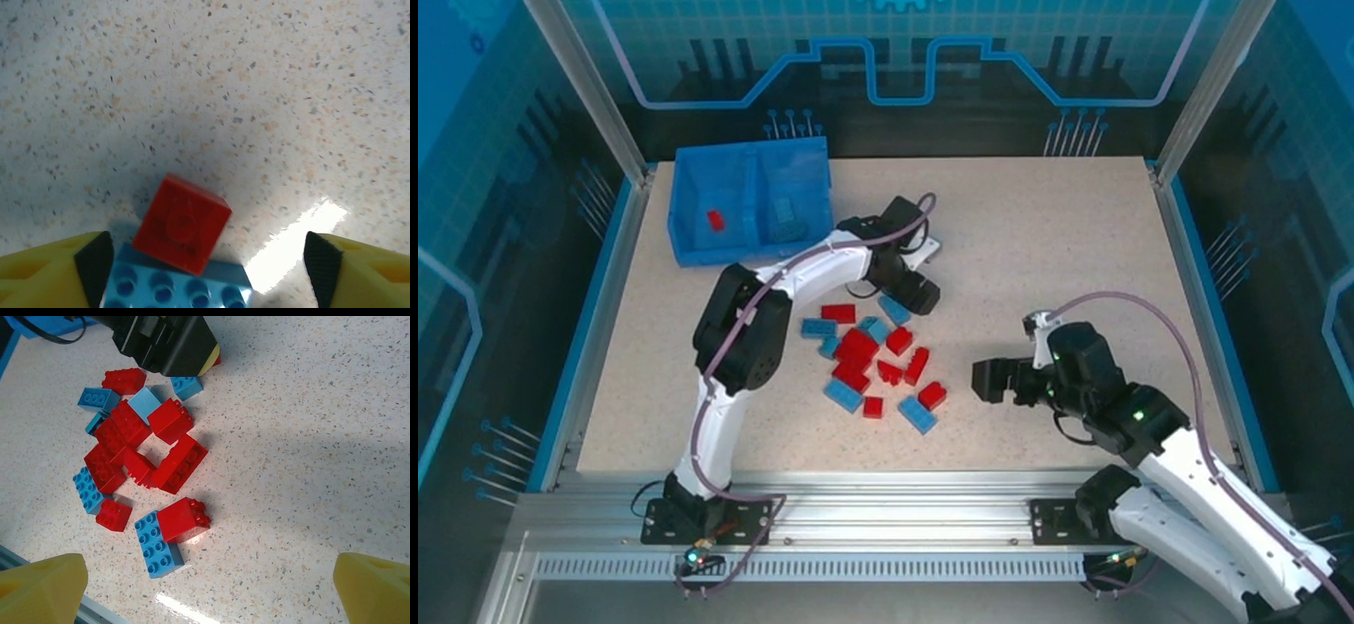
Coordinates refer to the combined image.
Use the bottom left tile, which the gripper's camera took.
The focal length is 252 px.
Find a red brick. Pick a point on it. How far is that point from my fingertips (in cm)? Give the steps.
Where the fingertips would meet: pixel (209, 566), depth ≈ 9.3 cm
Red brick: pixel (182, 519), depth ≈ 24.1 cm
Forward = object depth − fingertip depth = 24.1 − 9.3 = 14.8 cm
Right of the fingertips ≈ -2.3 cm
Down from the fingertips ≈ 1.0 cm
Distance = √(forward² + right² + down²) = √(14.8² + (-2.3)² + 1.0²) = 15.0 cm
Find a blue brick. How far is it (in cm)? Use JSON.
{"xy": [157, 544], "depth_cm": 25.5}
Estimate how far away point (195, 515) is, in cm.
24.1
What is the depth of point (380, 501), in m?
0.203
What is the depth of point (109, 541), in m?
0.311
